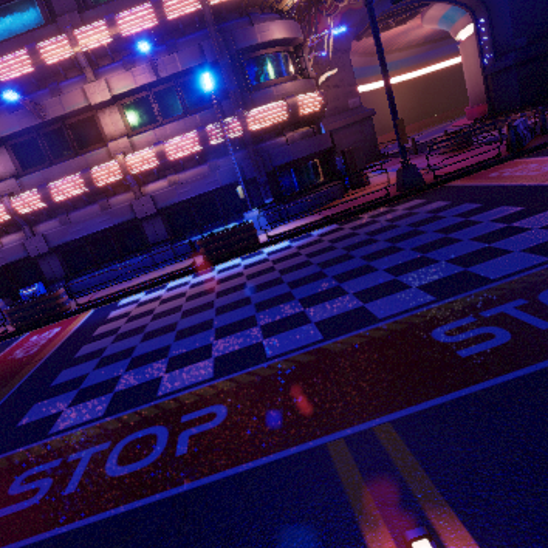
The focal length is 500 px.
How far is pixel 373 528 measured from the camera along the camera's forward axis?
3.43m

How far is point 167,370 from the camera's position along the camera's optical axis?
849 cm

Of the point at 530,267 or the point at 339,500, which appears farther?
the point at 530,267

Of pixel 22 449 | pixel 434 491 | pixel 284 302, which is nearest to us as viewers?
pixel 434 491

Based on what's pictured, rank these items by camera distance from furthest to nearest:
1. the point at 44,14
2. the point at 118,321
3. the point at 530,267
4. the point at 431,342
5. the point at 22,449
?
the point at 44,14 → the point at 118,321 → the point at 530,267 → the point at 22,449 → the point at 431,342

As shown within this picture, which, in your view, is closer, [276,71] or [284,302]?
[284,302]

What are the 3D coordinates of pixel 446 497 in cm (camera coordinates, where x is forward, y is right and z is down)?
(352, 129, 168)

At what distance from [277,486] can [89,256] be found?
20533 millimetres

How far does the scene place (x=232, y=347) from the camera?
338 inches

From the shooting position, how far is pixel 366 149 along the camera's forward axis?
4396cm

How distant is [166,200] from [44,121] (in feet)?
18.6

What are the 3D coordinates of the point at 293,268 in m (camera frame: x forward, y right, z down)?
(13.38, 0.50, -0.04)

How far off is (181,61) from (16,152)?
801cm

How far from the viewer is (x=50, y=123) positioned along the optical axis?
842 inches

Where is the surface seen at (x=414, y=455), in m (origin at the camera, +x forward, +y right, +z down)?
(4.12, 1.21, 1.59)

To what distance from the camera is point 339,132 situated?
4348cm

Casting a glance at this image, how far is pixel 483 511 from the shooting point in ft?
10.8

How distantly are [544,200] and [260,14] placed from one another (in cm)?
1529

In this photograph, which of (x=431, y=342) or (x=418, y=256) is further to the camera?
(x=418, y=256)

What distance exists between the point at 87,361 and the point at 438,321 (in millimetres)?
7854

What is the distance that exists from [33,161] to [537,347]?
2190cm

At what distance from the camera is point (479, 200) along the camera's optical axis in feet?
45.7

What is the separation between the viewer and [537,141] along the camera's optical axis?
2009 cm
